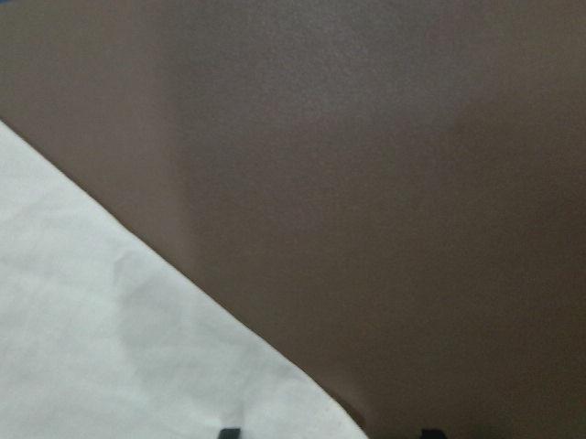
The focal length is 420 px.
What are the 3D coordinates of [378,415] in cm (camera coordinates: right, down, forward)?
(3.2, 7.5, 16.1)

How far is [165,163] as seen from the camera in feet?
0.555

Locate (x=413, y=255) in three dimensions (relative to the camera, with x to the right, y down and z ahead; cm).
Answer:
(4.5, 1.4, 15.9)

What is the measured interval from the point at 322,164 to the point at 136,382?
0.115m

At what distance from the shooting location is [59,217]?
0.570 feet

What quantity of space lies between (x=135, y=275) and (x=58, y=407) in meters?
0.066

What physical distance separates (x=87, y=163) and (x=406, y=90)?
130 mm

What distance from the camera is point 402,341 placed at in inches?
6.28

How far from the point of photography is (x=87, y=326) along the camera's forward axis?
173 millimetres

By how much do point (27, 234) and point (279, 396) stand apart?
12.2 centimetres

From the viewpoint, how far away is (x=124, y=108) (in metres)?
0.171

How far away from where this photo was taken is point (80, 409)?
0.175m

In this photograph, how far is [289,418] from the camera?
161 millimetres

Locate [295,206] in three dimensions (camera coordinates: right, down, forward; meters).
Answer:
(0.000, -0.005, 0.163)

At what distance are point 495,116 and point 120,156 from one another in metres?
0.146

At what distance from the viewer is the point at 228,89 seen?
0.545ft

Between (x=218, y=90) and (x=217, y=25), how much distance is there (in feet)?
0.084

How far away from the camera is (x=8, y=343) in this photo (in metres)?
0.177
